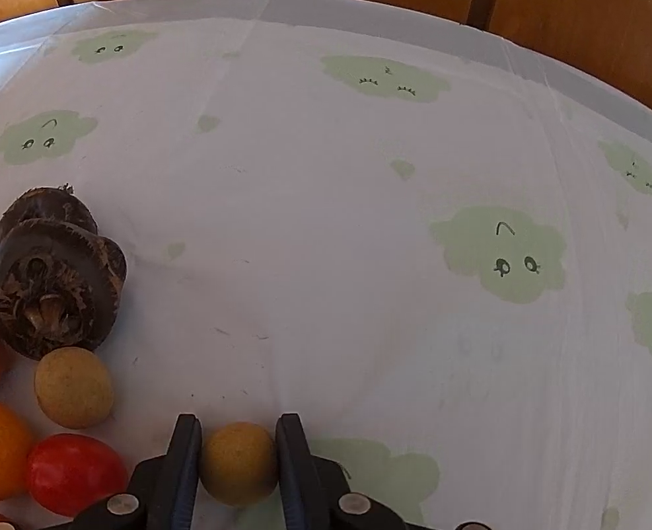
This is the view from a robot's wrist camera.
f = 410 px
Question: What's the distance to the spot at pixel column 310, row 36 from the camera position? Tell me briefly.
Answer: 23.0cm, roughly.

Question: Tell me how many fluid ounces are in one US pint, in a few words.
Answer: 16 US fluid ounces

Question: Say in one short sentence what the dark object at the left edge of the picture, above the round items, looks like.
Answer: It is a dark brown, woody-looking object with rounded lobes and a rough, fibrous hollow.

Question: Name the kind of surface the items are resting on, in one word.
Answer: Tablecloth

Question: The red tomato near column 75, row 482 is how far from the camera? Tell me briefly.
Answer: Roughly 8.2cm.

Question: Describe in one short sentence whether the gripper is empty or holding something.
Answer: The gripper has a small round tan object between its jaws.

